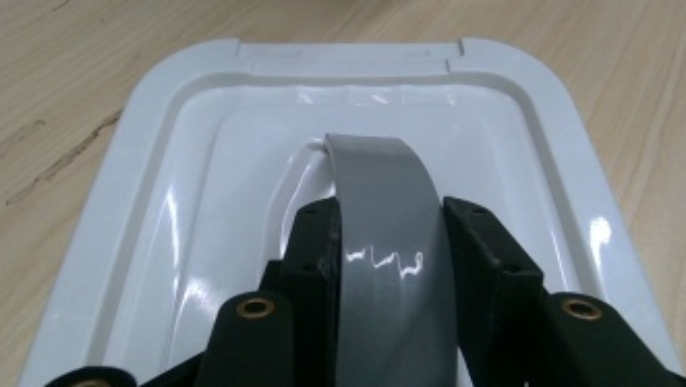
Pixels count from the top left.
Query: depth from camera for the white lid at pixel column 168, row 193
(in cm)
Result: 16
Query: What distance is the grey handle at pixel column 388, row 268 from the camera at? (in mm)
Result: 79
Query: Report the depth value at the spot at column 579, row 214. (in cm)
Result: 14
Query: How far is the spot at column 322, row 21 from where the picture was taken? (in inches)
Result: 9
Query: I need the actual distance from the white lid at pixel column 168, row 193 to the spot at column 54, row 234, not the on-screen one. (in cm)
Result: 4
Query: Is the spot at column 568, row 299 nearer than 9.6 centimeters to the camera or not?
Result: Yep
